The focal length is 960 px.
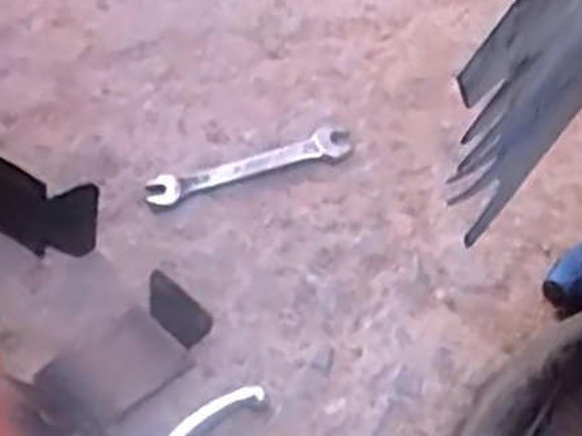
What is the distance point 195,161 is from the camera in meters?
0.71

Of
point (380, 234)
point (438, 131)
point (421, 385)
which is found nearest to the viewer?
point (421, 385)

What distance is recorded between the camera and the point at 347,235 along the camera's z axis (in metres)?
0.66

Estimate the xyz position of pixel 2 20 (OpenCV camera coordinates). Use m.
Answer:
(-0.246, -0.169, 0.847)

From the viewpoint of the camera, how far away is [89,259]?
65.4 cm

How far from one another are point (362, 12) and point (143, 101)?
0.22 metres

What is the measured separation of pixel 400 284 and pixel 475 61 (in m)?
0.37

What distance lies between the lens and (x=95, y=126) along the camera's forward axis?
75.1 cm

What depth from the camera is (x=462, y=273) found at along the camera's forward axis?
63.1cm

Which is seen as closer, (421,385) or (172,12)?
(421,385)

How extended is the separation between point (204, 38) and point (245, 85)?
6.8cm

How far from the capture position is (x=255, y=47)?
2.667 feet

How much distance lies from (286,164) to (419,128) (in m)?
0.11

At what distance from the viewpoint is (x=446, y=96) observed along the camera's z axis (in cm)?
74.6

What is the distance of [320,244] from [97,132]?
0.675ft

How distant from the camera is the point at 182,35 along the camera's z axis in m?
0.82

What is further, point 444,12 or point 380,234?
point 444,12

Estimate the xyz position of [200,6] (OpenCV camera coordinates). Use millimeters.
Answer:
(-78, -186, 849)

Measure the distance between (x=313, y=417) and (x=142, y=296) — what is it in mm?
144

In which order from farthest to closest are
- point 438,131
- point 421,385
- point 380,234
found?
1. point 438,131
2. point 380,234
3. point 421,385

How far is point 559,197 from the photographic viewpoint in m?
0.68

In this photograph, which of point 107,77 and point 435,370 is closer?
point 435,370

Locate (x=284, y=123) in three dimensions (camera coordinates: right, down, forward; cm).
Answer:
(-0.5, -7.4, 74.9)
